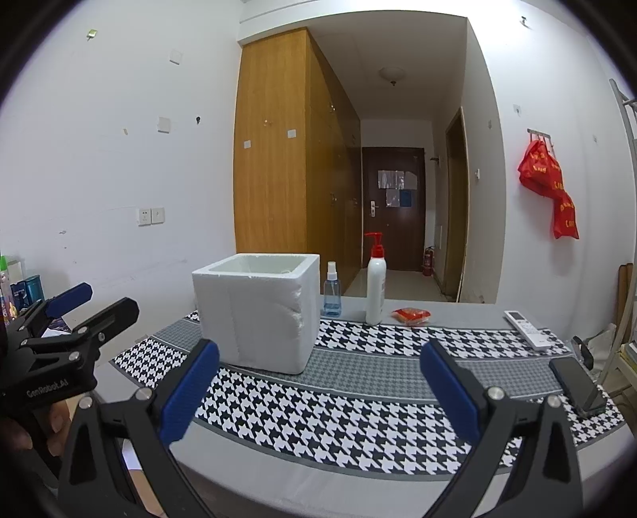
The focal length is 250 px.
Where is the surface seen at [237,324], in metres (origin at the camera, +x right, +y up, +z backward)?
(-0.123, -0.082, -0.352)

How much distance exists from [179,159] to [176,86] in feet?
1.64

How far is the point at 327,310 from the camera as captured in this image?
581 millimetres

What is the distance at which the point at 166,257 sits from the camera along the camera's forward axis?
1.18 metres

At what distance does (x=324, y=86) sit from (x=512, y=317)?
2217 mm

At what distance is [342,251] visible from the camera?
8.778ft

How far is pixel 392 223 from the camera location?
12.497 ft

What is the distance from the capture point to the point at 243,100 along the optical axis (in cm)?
149.7

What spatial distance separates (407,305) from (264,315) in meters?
0.42

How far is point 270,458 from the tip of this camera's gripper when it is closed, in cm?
19.2

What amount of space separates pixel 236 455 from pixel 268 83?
2043 mm

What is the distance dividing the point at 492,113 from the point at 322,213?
4.973ft

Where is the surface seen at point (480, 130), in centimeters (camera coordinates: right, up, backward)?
(120.3, 104.2, -129.0)

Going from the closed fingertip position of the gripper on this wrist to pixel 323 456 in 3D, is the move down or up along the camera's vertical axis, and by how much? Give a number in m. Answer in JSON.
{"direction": "down", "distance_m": 0.165}

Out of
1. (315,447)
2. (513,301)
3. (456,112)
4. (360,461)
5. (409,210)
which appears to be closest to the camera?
(360,461)

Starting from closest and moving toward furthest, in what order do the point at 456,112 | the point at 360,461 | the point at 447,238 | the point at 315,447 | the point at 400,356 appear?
the point at 360,461 < the point at 315,447 < the point at 400,356 < the point at 456,112 < the point at 447,238

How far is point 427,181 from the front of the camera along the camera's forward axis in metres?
3.46

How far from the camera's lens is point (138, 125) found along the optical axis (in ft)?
2.71

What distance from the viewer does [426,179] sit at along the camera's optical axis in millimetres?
3457

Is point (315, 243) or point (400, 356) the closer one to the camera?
point (400, 356)

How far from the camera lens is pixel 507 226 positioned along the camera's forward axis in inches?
43.12

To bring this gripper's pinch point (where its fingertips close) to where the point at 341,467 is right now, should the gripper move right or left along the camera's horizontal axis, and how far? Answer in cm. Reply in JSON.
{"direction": "right", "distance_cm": 2.3}

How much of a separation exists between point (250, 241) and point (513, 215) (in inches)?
70.62

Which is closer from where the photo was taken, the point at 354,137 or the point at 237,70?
the point at 237,70

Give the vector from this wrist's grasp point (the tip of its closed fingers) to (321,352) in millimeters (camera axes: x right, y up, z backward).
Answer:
(4, -111, -296)

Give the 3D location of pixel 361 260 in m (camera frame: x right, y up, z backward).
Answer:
(0.731, 0.184, -4.123)

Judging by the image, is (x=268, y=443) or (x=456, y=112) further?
(x=456, y=112)
